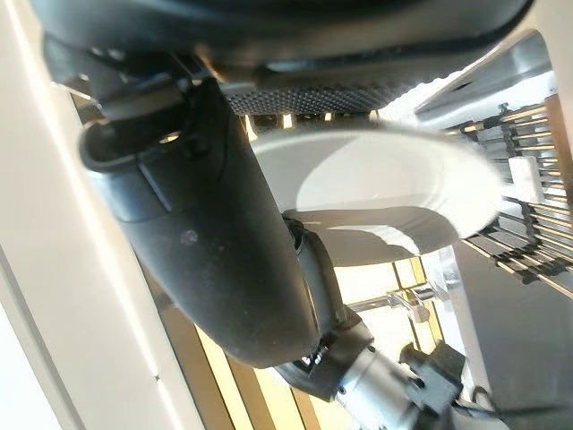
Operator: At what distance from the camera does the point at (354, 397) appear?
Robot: Around 20.5 cm
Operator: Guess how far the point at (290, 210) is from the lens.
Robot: Around 16.6 cm
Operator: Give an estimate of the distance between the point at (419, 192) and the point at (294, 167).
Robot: Around 7.7 cm
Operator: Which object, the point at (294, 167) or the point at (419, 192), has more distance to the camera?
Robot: The point at (419, 192)
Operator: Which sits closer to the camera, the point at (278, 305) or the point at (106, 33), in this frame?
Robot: The point at (106, 33)
